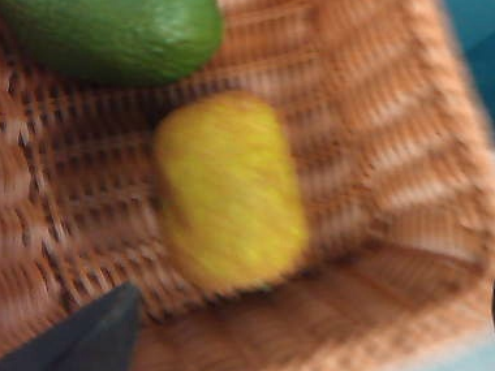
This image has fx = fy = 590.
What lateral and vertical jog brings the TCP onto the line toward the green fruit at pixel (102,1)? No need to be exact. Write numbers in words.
Seven centimetres to the left / five centimetres up.

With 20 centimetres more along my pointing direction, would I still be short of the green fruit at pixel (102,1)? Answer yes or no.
No.

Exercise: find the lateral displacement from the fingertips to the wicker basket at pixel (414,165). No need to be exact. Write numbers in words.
Four centimetres to the right.

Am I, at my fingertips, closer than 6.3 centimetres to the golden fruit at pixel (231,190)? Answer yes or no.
No.

